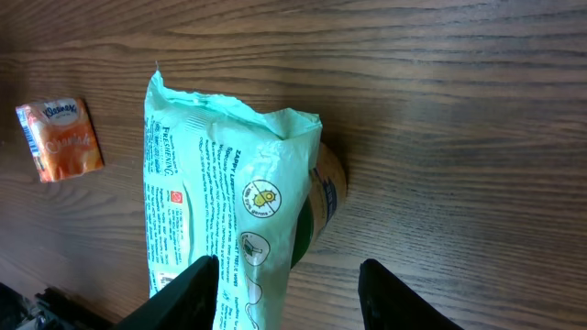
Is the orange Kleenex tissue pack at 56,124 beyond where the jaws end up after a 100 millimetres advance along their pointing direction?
Yep.

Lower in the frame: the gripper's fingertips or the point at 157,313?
The point at 157,313.

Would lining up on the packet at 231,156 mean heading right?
Nope.

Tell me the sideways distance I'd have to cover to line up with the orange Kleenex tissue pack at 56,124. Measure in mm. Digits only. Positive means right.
-227

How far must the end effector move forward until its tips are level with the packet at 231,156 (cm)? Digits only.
1.8

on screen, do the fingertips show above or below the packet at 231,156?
Below.

